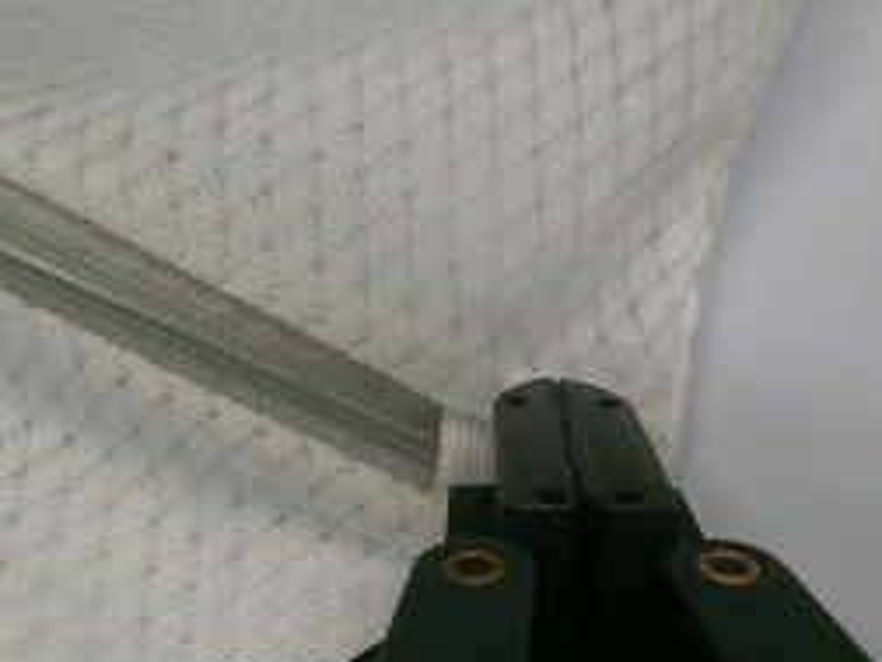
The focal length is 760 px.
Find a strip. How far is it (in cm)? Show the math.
Position in the image: (99, 278)
Endpoints: (87, 332), (131, 244)
Size in the image = √((131 − 87)² + (332 − 244)²) = 98 px
Actual size ≈ 1.4 cm
Depth = focal length × actual size / size in the image = 760 × 1.4 / 98 = 10.9 cm
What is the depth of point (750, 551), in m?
0.070
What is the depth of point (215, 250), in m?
0.106
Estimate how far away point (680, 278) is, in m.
0.109
